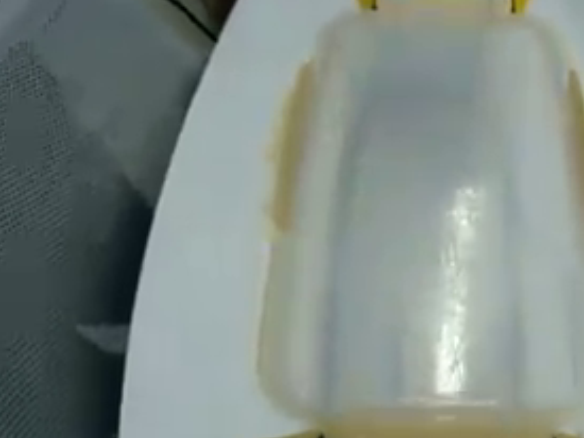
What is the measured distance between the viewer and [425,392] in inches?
7.45

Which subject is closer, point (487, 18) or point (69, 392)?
point (487, 18)

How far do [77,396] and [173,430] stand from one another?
0.10m

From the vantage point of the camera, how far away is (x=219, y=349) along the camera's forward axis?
268 millimetres

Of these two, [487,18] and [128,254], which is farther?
[128,254]

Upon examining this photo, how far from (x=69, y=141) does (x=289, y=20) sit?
0.709 feet

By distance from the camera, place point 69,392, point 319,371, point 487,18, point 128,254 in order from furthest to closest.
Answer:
point 128,254 > point 69,392 > point 319,371 > point 487,18

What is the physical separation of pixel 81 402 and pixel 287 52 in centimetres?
32.1

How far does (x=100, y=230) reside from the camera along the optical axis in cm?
32.8

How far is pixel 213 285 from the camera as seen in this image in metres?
0.29

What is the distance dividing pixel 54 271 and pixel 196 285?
0.362 feet

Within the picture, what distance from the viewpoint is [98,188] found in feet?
1.07

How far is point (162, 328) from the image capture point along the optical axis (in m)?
0.28

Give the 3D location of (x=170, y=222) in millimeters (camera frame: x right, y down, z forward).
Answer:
(-88, 1, 318)

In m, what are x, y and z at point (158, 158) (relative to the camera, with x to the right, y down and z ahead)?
(-0.116, -0.050, 0.370)

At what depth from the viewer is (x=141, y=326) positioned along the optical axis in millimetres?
290

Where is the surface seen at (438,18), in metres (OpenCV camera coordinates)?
(0.062, -0.094, 0.186)

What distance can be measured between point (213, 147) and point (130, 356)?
160 millimetres

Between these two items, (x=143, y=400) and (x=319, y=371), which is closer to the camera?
(x=319, y=371)

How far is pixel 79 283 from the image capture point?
308mm

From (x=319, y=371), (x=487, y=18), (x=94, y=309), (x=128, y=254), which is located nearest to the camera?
(x=487, y=18)

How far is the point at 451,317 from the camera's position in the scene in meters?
0.20

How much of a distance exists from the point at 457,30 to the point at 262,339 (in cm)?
19.8
